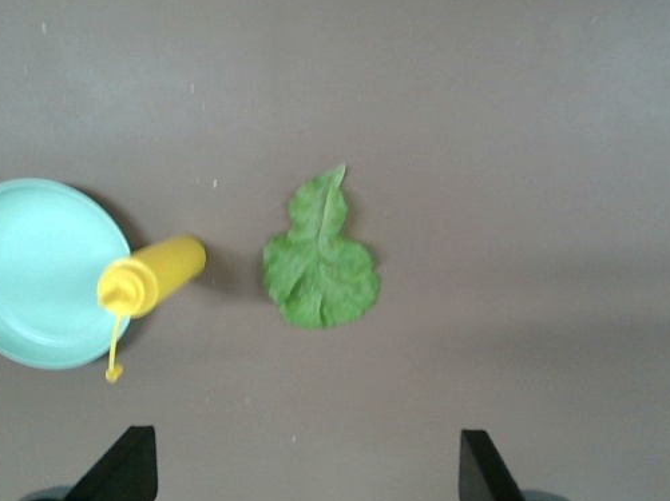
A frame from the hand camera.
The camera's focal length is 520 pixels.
Find the depth of point <228, 449>. Use a full sentence.

In camera coordinates, point <228, 449> has a depth of 59.0 centimetres.

Tell me if point <567, 50> is farther away than point <246, 325>. Reply YES or NO.

NO.

What's the camera's distance to point <458, 199>? Use a full sentence.

From the lens, point <458, 199> is about 51.9 centimetres away.

Point <567, 50> and point <458, 199>: distance? Use a full sentence.

The distance from point <567, 50> to point <458, 199> is 17.4 centimetres.

Could you check if point <197, 80> is closer to the camera than 100 centimetres? Reply YES or NO.

YES.

Depth to point <574, 142>, please. Use a full sentence.

From the lens, point <574, 142> is about 50.1 centimetres away.

Guess how far point <401, 11> is from the lens. Use a full sentence.

In camera coordinates, point <401, 11> has a depth of 49.0 centimetres.

How far is it from point <401, 11> over to point <574, 142>? Use a full sentence.

Taking depth into account, point <401, 11> and point <574, 142> are 21.0 centimetres apart.

